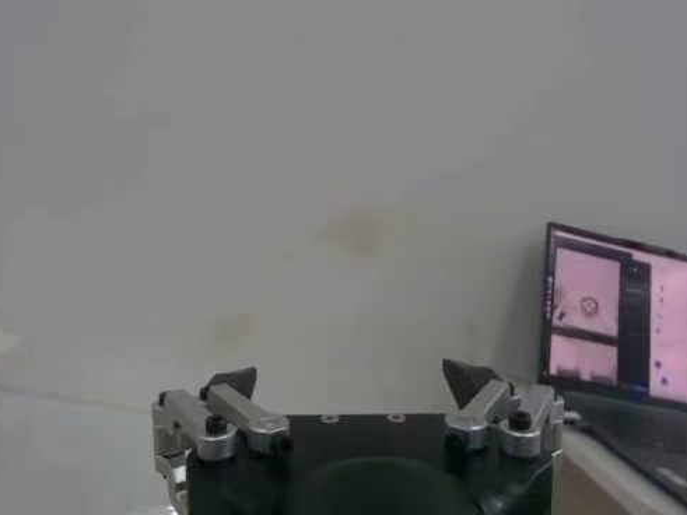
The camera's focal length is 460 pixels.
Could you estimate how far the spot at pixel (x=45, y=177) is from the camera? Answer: It's about 62.2 centimeters away.
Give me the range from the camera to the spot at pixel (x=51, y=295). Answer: About 62.9 centimeters from the camera.
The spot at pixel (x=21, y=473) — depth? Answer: Approximately 46.6 centimeters.
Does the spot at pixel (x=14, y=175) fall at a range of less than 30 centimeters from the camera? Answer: no
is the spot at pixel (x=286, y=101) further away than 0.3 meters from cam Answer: yes
